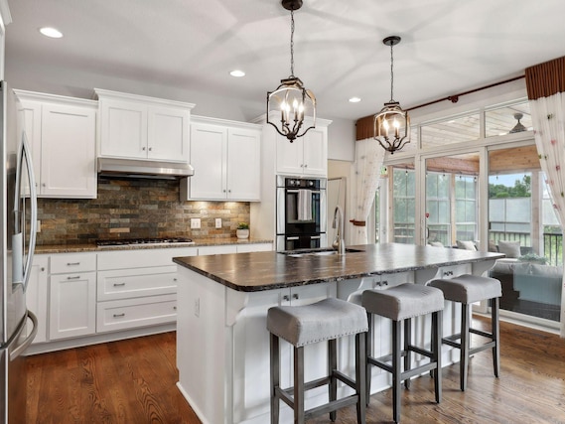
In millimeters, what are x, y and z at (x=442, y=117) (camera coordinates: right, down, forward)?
(2099, -1238, 4775)

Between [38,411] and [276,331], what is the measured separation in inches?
66.7

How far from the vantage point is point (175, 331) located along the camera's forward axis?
395 cm

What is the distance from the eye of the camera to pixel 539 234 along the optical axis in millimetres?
3854

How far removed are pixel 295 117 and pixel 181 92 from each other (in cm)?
254

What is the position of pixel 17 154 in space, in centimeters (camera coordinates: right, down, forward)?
(-115, -25, 163)

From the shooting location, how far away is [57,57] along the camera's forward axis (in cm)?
362

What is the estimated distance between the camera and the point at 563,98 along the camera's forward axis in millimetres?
3407

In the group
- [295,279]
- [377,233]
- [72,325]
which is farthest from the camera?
[377,233]

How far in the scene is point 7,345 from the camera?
147 cm

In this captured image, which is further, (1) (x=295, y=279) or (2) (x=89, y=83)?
(2) (x=89, y=83)

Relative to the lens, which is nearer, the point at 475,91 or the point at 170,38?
the point at 170,38

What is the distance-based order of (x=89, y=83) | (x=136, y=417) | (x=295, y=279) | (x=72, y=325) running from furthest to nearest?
1. (x=89, y=83)
2. (x=72, y=325)
3. (x=136, y=417)
4. (x=295, y=279)

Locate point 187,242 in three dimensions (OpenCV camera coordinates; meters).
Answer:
(-1.01, 0.33, 3.98)

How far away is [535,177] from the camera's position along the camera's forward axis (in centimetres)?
385

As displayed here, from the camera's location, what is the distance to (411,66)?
374cm

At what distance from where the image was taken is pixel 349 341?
2.40m

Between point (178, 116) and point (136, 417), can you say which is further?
point (178, 116)

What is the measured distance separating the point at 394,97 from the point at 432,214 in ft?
5.43

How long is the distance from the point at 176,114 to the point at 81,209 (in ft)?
4.65

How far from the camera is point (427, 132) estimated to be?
5032 millimetres

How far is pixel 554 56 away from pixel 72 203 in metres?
5.01

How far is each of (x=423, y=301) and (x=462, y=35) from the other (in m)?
2.30
